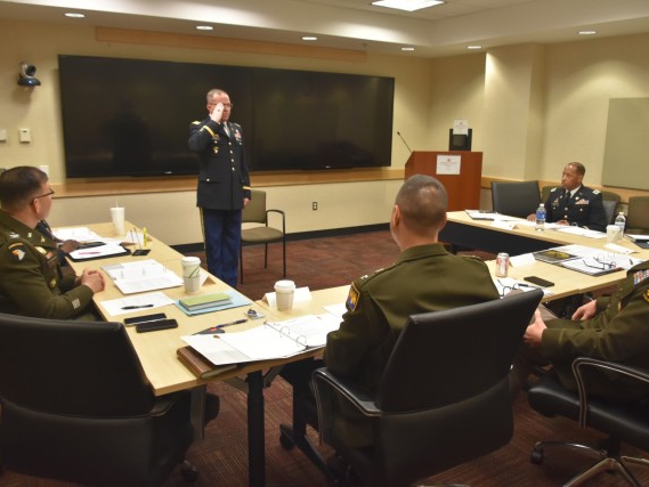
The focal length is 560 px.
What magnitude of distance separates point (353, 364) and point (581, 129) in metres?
5.41

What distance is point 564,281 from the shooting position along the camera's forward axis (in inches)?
106

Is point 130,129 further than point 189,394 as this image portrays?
Yes

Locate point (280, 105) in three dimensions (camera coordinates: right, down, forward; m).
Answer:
(-0.51, -1.57, 6.38)

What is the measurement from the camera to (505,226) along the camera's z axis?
4232mm

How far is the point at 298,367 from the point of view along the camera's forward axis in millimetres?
2131

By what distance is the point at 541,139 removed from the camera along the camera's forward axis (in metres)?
6.42

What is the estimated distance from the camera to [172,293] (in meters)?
2.41

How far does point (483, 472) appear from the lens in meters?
2.29

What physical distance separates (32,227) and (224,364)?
3.72ft

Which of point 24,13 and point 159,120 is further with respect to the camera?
point 159,120

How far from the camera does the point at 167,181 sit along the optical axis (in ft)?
19.6

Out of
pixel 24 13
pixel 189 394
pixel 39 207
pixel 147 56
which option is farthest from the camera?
pixel 147 56

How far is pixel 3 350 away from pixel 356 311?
917 mm

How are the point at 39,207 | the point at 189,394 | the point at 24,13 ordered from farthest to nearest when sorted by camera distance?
the point at 24,13
the point at 39,207
the point at 189,394

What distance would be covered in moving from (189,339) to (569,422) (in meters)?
1.94

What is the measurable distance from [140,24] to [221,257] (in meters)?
2.52

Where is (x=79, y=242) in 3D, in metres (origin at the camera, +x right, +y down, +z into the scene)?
(-1.47, -0.01, 3.38)

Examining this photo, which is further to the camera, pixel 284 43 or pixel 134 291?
pixel 284 43

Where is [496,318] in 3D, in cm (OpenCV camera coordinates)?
(46, 20, 149)

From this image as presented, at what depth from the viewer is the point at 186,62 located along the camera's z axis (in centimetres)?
577

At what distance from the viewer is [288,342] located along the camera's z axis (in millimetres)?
1865

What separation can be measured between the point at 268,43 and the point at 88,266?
413 centimetres
